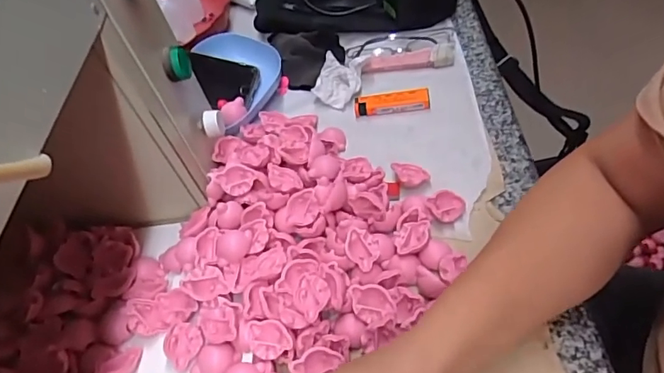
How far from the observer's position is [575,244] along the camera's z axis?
12.94 inches

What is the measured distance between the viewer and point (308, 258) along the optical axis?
0.40 m

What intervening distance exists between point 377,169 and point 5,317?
0.35 meters

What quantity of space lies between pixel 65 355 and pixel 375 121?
357mm

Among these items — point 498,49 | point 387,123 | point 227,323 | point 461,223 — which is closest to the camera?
point 227,323

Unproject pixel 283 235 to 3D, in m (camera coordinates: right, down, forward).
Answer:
(-0.043, 0.044, 0.438)

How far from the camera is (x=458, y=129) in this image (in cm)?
50.7

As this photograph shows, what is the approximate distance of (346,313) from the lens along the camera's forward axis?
0.39 meters

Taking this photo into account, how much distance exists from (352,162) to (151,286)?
0.693 feet

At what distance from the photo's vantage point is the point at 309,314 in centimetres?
37.2

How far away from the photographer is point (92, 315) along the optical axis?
0.41 meters

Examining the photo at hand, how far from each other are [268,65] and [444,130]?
222 mm

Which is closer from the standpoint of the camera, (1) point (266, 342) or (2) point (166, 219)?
(1) point (266, 342)

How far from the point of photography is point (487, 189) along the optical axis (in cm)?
44.7

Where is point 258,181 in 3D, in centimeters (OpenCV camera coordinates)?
(-6.7, -0.4, 45.8)

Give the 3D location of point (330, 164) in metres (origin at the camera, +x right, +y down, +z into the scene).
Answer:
(-0.001, -0.021, 0.467)

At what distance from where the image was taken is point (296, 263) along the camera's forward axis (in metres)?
0.40

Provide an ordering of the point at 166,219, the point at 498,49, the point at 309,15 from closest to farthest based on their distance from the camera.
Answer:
the point at 166,219 → the point at 309,15 → the point at 498,49

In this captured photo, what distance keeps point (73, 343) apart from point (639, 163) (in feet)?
1.44

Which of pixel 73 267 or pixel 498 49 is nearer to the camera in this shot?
pixel 73 267

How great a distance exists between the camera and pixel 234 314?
0.38 m

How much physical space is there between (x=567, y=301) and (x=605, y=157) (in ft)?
0.35

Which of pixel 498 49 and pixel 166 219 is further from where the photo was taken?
pixel 498 49
